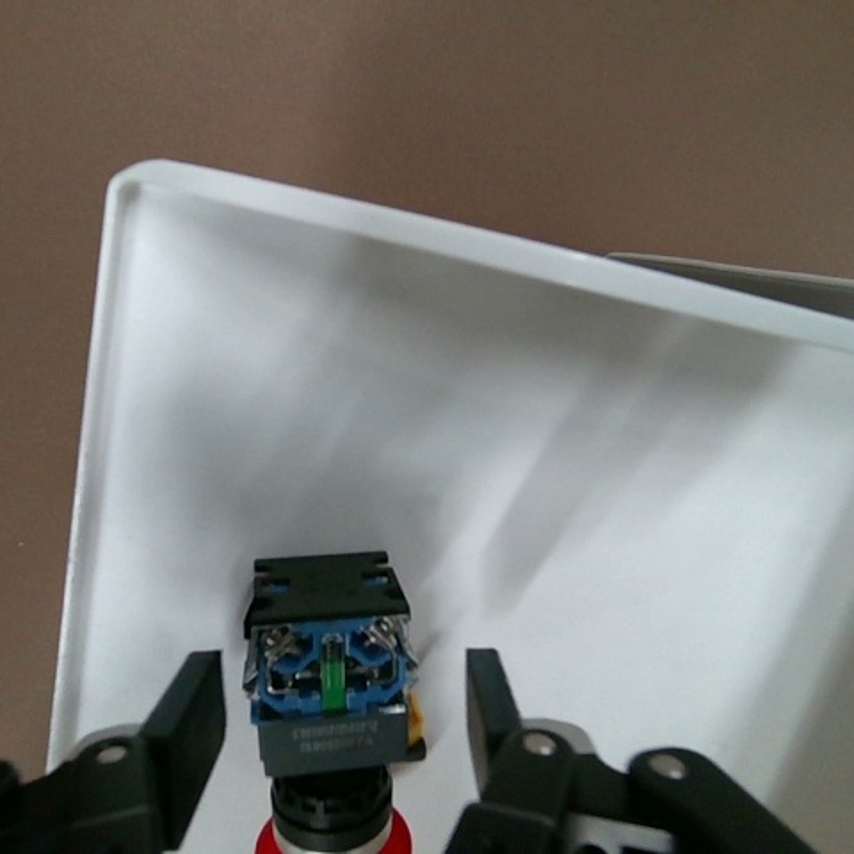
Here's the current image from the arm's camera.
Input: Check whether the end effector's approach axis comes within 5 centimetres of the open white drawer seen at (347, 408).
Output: no
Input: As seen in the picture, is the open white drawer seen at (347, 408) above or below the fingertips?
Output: above
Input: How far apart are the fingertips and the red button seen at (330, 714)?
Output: ~0.016 metres
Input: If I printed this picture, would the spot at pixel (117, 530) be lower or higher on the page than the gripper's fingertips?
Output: higher
